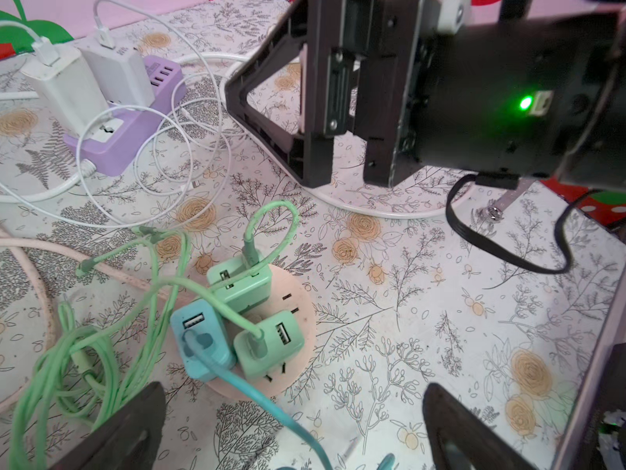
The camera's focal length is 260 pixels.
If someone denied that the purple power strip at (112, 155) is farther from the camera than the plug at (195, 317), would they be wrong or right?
wrong
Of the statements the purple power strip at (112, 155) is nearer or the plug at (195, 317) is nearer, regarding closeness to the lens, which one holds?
the plug is nearer
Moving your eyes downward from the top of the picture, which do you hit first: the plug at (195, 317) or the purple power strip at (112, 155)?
the purple power strip
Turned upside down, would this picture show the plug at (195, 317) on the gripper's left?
no
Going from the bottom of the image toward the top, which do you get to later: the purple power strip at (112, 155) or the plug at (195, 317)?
the purple power strip
